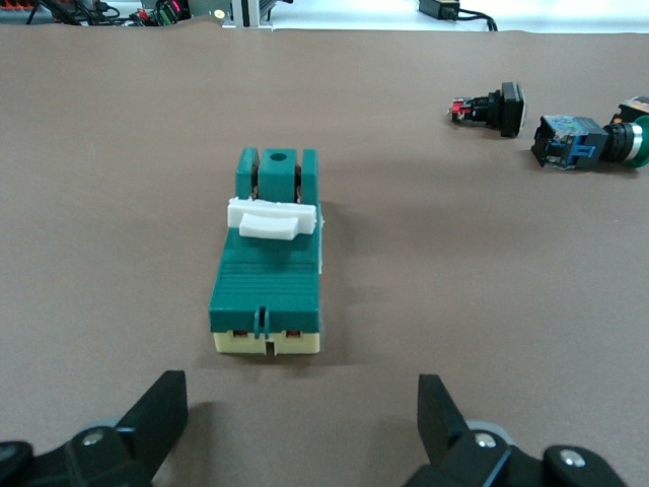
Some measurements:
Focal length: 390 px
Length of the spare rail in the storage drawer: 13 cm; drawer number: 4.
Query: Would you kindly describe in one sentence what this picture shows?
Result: A green electrical device with a white handle and a cream base sits on a brown surface in front of two black gripper fingers, with smaller electrical parts at the upper right and some cables along the top edge.
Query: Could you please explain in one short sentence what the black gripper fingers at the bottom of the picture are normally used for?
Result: They are normally used for grasping and holding objects.
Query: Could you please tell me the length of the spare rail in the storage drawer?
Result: It is 13 cm.
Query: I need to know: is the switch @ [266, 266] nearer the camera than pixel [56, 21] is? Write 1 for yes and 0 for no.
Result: 1
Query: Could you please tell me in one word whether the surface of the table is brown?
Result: Yes
